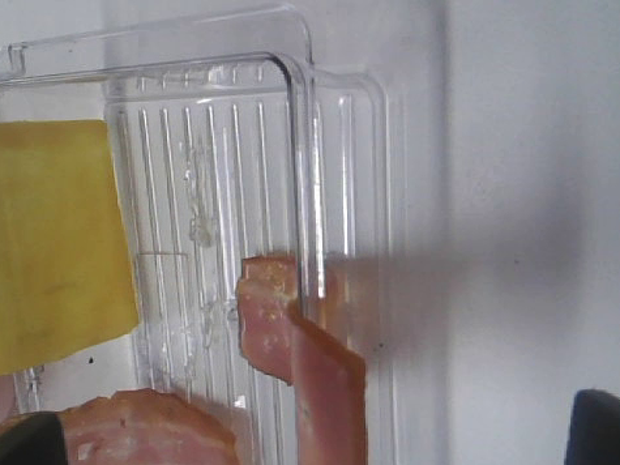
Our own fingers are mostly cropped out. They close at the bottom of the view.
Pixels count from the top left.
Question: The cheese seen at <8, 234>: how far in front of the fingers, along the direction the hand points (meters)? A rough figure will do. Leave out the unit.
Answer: 0.12

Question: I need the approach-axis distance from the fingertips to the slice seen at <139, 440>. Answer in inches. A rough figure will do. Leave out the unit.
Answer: 5

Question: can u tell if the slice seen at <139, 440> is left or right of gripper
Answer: left

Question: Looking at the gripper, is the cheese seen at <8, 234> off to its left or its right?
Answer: left

